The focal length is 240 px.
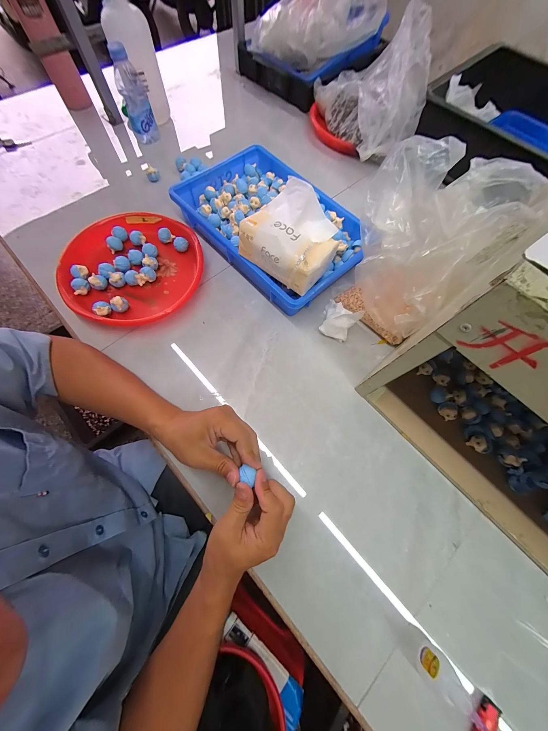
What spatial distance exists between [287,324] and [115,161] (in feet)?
2.561

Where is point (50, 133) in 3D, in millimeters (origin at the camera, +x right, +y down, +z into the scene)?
(-536, -557, 588)

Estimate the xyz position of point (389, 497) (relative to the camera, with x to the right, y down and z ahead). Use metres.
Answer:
(0.176, 0.201, 0.372)

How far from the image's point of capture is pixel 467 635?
12.55 inches

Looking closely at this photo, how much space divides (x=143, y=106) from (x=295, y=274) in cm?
57.9

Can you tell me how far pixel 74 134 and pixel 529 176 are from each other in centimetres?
92.4

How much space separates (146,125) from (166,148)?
0.206 ft

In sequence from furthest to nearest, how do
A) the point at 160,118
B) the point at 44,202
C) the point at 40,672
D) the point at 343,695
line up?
the point at 160,118, the point at 44,202, the point at 343,695, the point at 40,672

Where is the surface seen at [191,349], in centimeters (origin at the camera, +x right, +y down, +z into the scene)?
(-14.6, -2.9, 43.5)

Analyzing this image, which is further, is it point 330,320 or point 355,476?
point 330,320

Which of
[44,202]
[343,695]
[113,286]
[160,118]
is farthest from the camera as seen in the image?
[160,118]

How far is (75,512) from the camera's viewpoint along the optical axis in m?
0.294

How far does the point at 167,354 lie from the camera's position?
0.426 meters

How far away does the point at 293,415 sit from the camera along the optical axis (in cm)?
40.1

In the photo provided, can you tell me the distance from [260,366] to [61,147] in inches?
27.79

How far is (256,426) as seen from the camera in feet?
1.301

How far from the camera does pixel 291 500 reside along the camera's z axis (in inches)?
11.65

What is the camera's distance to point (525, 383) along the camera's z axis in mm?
198

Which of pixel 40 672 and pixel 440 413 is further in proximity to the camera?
pixel 440 413

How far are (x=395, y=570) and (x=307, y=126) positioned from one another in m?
0.927

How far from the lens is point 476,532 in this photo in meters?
0.352

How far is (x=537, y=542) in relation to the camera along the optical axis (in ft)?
1.103
